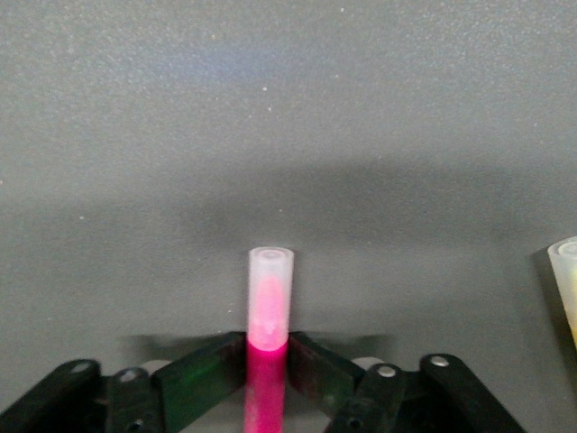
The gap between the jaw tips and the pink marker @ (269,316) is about 49 mm.
